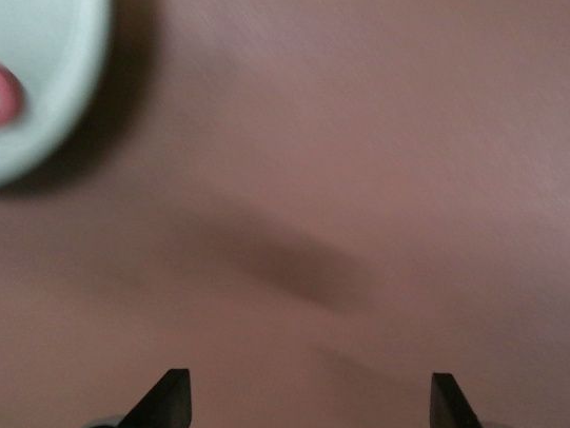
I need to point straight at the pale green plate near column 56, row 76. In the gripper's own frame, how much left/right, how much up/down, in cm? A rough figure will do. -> 13 cm left, then 14 cm up
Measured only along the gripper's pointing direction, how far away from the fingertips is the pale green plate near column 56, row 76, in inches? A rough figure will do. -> 2 in
